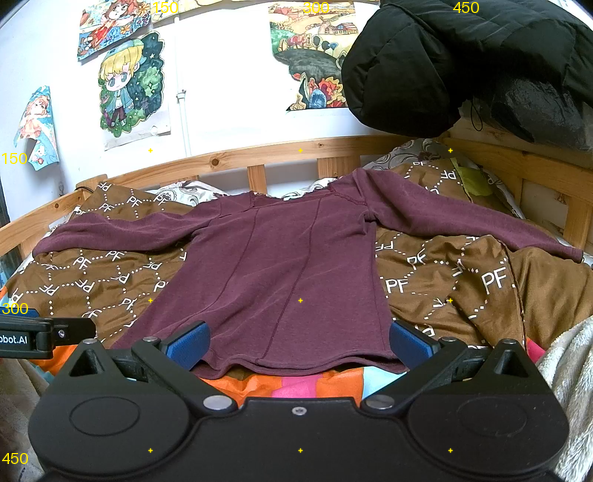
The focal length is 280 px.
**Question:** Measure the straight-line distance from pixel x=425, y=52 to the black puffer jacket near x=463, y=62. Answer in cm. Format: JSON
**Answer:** {"value_cm": 7.4}

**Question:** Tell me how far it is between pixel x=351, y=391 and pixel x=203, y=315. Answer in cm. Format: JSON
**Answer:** {"value_cm": 22.0}

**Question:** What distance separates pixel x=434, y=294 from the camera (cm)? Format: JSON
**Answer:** {"value_cm": 34.0}

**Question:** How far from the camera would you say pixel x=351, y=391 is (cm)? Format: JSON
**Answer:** {"value_cm": 22.6}

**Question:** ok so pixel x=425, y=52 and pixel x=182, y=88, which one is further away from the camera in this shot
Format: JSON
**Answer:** {"value": "pixel x=182, y=88"}

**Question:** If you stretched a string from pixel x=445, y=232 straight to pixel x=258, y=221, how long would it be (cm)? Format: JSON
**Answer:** {"value_cm": 35.6}

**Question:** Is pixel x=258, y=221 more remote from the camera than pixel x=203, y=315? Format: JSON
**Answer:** {"value": true}

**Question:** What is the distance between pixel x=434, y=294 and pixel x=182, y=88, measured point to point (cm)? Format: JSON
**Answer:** {"value_cm": 83.2}

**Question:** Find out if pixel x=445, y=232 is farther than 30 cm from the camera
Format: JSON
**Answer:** {"value": true}

